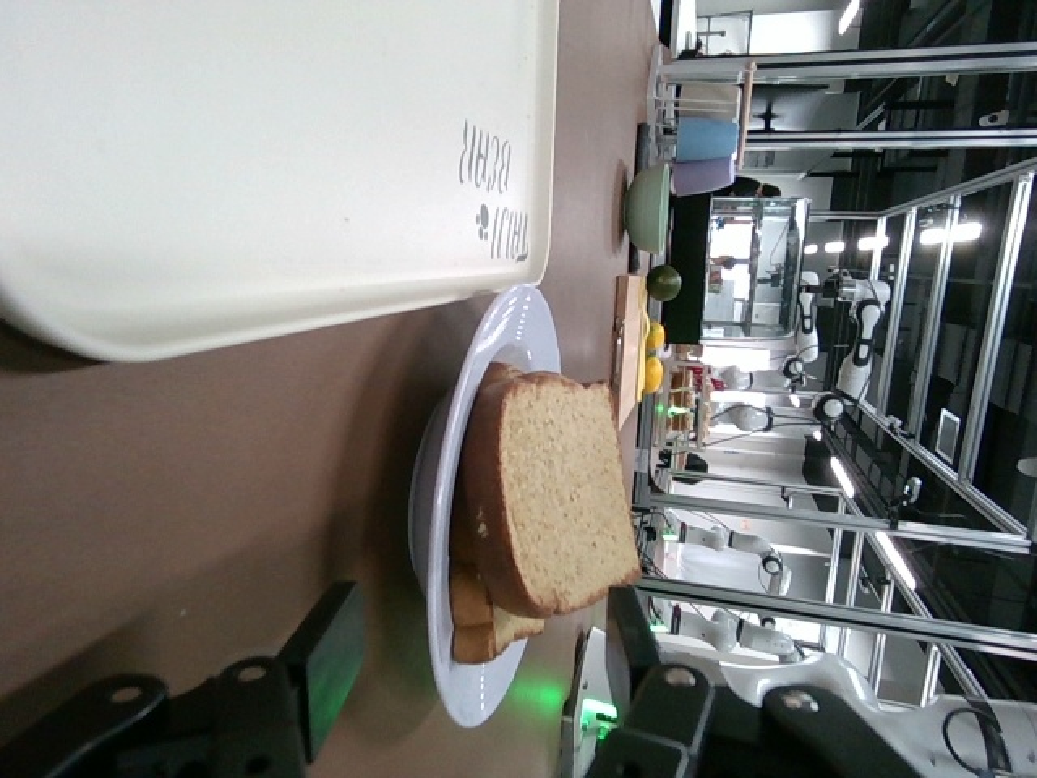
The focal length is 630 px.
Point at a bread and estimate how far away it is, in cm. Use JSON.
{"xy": [541, 470], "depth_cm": 27.7}
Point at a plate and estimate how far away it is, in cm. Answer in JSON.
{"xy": [516, 333], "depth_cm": 32.6}
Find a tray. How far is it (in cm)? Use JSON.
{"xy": [232, 170], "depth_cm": 15.7}
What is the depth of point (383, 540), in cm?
25.7
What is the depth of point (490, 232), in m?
0.35
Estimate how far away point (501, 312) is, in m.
0.28
